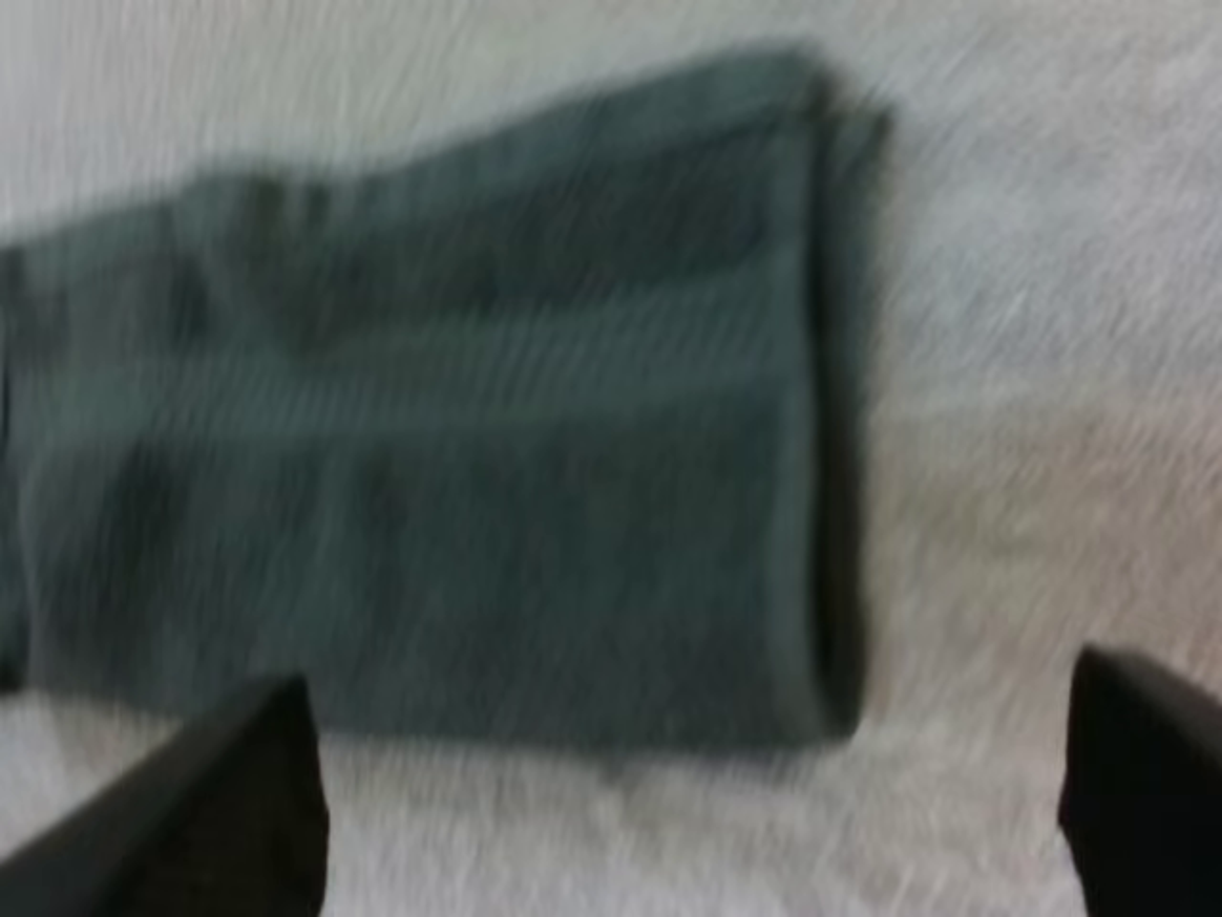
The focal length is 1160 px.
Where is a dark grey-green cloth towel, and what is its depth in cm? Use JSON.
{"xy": [443, 438], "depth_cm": 28.0}
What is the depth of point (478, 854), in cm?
27.6
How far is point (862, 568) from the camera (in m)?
0.23
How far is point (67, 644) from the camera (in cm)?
34.5
